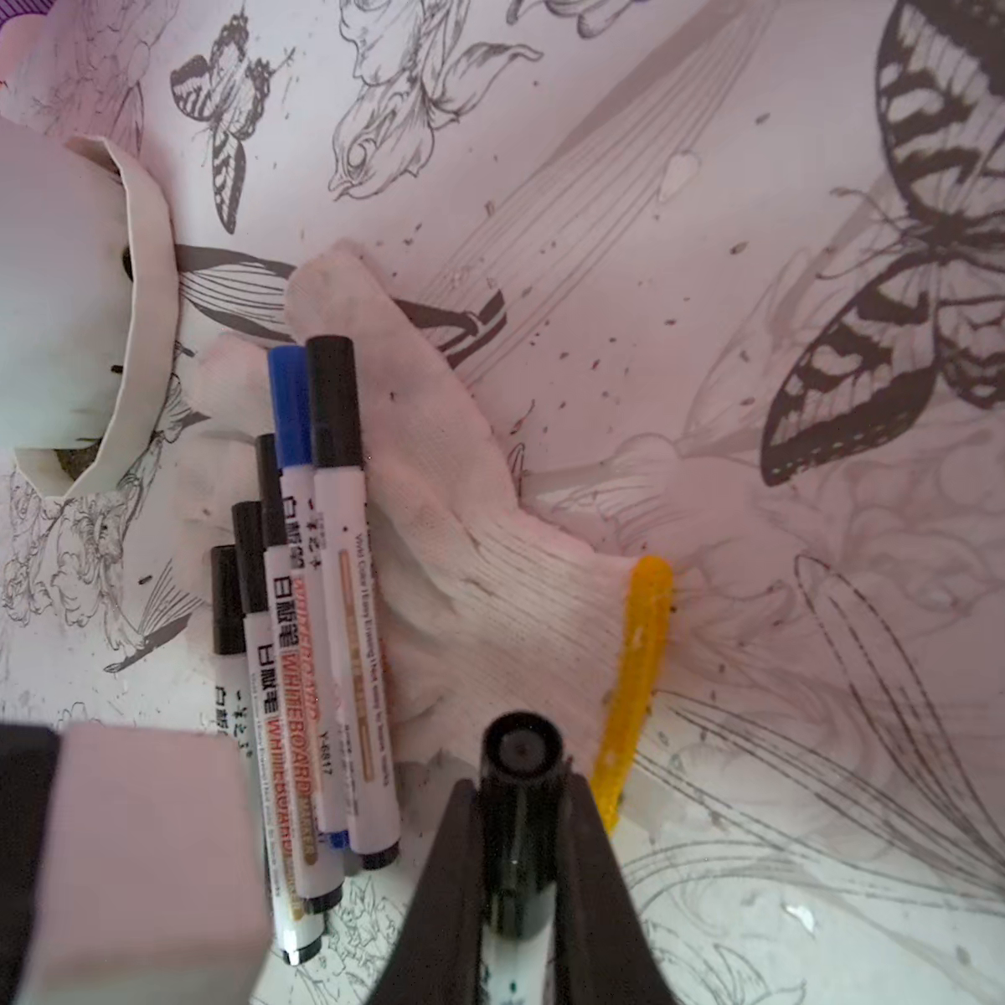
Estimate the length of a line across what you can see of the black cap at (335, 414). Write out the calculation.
True span ≈ 3.4 cm
Opposite edges: (329, 335), (339, 466)
Span in pixels = √((339 − 329)² + (466 − 335)²) = 131 px
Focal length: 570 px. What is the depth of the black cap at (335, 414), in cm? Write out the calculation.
Distance from the camera = focal length × true span / span in pixels = 570 × 3.4 / 131 = 14.8 cm
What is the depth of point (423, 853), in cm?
16.4
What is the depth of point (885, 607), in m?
0.103
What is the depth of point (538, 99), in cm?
14.8
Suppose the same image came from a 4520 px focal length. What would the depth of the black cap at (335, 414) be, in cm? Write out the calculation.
Distance from the camera = focal length × true span / span in pixels = 4520 × 3.4 / 131 = 117.3 cm
